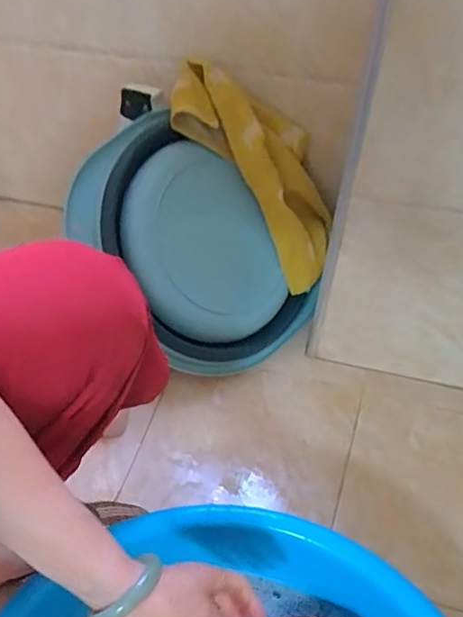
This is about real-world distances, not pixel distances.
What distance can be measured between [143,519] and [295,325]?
0.450m

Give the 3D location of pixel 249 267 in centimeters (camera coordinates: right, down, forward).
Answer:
(2.3, -4.3, 83.2)

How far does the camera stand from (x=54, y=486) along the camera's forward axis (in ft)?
1.109

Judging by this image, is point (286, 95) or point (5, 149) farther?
point (5, 149)

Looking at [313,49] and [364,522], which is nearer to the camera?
[364,522]

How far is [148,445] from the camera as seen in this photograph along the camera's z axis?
78.0 cm

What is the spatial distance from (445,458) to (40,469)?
2.048 ft

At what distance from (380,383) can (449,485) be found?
186 mm

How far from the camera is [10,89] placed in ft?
3.272

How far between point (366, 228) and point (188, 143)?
274 mm

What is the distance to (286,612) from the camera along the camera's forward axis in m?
0.538

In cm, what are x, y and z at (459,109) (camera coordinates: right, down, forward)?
(21.8, -17.5, 62.4)

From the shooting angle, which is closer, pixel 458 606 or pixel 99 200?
pixel 458 606

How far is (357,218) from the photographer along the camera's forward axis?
0.714 metres

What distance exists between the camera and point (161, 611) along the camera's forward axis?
0.336 m

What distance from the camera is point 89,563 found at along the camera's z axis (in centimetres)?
33.0

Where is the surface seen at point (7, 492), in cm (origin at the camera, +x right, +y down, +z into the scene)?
(-14.4, 11.8, 32.1)

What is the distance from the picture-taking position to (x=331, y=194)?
41.16 inches

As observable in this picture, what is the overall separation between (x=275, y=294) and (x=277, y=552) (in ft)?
1.388

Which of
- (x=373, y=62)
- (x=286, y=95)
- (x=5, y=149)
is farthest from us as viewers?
(x=5, y=149)

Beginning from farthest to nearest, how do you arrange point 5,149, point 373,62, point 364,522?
point 5,149 → point 364,522 → point 373,62

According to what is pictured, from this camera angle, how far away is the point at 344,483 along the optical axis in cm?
74.0

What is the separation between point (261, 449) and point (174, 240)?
12.46 inches
